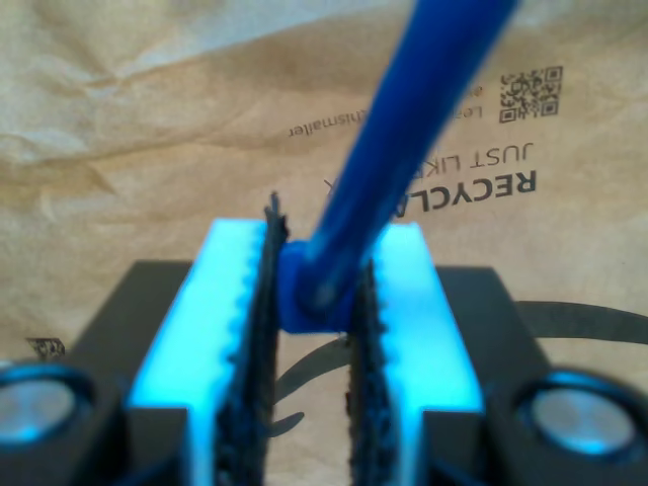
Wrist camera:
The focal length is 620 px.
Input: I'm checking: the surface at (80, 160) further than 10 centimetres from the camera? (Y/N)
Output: Y
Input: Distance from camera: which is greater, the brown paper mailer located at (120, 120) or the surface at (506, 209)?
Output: the surface at (506, 209)
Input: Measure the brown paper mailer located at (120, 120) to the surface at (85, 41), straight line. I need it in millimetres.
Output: about 28 millimetres
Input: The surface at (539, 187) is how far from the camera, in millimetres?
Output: about 260 millimetres
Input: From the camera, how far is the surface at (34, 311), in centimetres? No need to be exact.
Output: about 28 centimetres
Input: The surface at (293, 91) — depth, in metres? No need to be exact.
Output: about 0.22 metres
